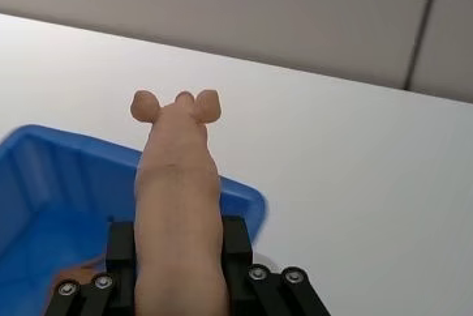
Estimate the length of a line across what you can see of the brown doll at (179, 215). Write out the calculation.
Real size ≈ 2.7 cm
Endpoints: (136, 217), (220, 215)
Apparent size = √((220 - 136)² + (217 - 215)²) = 84 px
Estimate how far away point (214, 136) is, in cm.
43.3
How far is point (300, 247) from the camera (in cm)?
34.3
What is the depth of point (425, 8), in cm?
41.5
